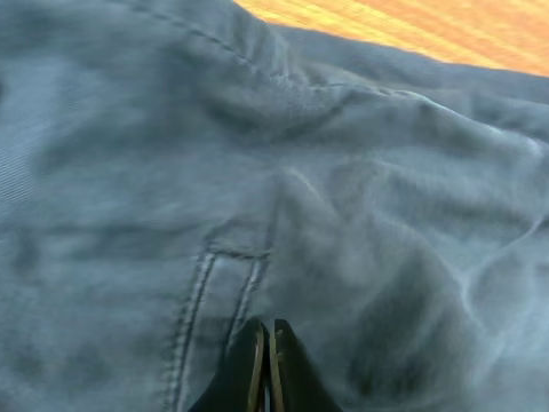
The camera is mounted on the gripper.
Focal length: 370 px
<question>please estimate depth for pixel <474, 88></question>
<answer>197 millimeters</answer>
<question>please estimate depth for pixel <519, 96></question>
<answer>209 millimeters</answer>
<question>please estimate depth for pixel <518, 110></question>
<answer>206 millimeters</answer>
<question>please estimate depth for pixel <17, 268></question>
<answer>105 millimeters</answer>
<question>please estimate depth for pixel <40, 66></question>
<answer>118 millimeters</answer>
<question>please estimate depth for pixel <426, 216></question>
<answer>168 millimeters</answer>
